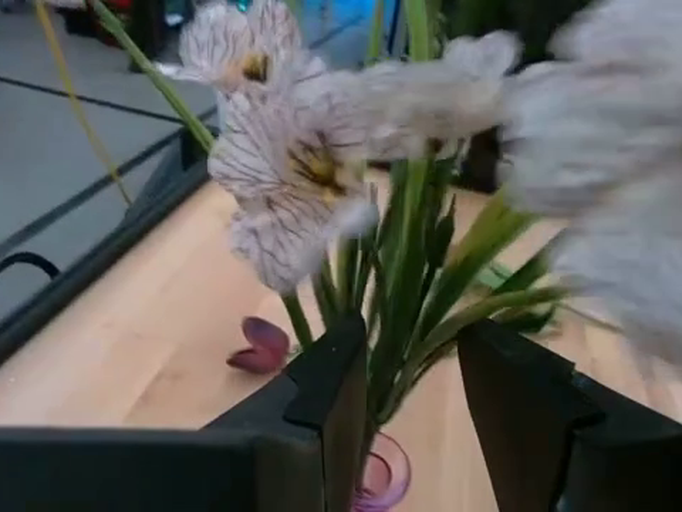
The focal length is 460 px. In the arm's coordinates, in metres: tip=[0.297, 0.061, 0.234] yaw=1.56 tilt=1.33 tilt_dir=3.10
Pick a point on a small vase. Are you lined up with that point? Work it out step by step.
Small vase: at (381, 492)
Going straight down, the gripper lands: below the picture
Gap right in the picture ~ 0.028 m
Gap up in the picture ~ 0.095 m
Picture right, in the arm's axes = (cos(yaw), sin(yaw)) = (cos(1.56), sin(1.56)) = (0.011, 1.000)
Picture up, in the arm's axes = (-sin(yaw), cos(yaw)) = (-1.000, 0.011)
Move = gap right * picture right + gap up * picture up = 0.028 * (0.011, 1.000) + 0.095 * (-1.000, 0.011) = (-0.095, 0.029) m
New position = tip + move = (0.297, 0.061) + (-0.095, 0.029) = (0.202, 0.090) m
Distance to move = sqrt((-0.095)**2 + 0.029**2) = 0.099 m
Lined up (within 0.02 m)? 0.099 >= 0.02, so no
